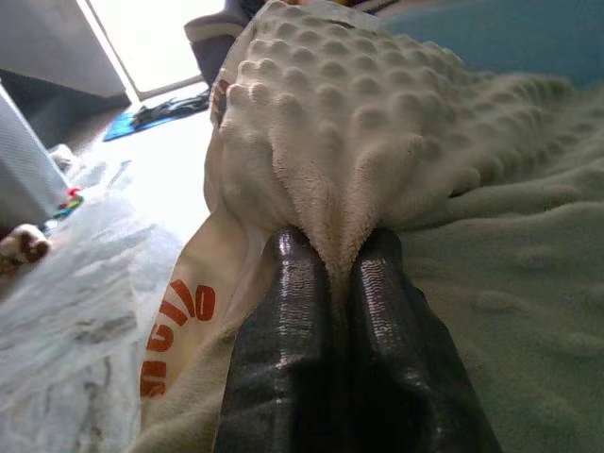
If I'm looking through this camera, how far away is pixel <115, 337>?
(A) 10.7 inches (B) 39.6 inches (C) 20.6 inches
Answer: B
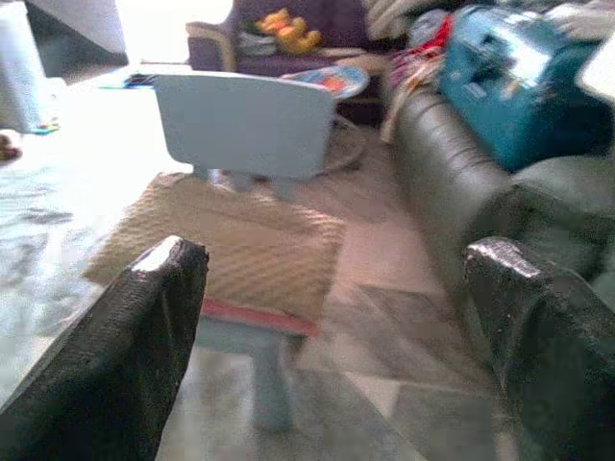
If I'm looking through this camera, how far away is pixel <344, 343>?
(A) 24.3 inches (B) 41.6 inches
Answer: B
